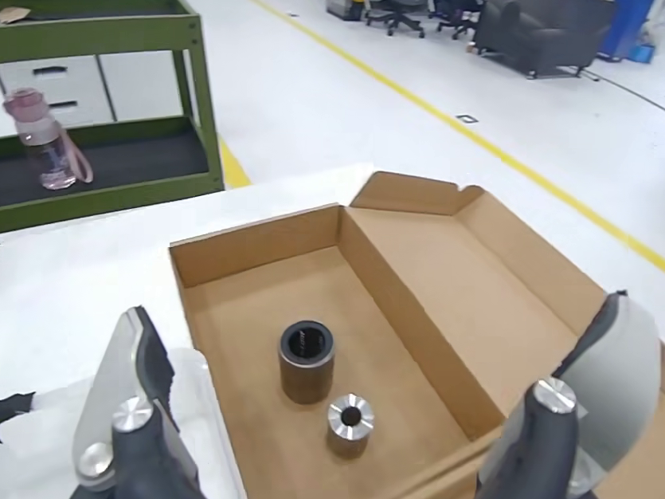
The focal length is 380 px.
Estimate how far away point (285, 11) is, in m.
4.047
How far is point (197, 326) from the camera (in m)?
0.422
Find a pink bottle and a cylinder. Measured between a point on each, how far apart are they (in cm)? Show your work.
Pink bottle: at (60, 162), depth ≈ 85.2 cm
Cylinder: at (307, 343), depth ≈ 35.4 cm
Difference in the image plane ≈ 72.3 cm
Depth difference = 85.2 - 35.4 = 49.8 cm
Distance = √(difference in the image plane² + depth difference²) = √(72.3² + 49.8²) = 87.8 cm
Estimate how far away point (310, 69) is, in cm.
286.2
